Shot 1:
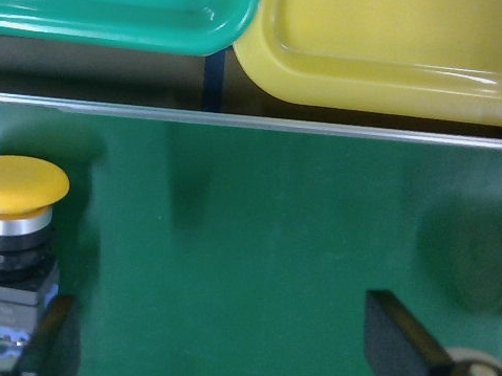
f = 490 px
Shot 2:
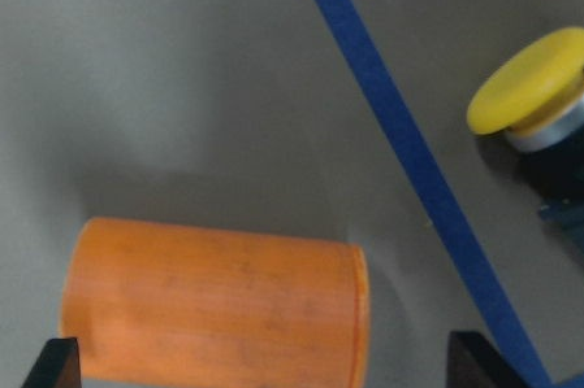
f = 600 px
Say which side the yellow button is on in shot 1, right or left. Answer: Left
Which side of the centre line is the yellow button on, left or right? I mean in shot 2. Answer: Right
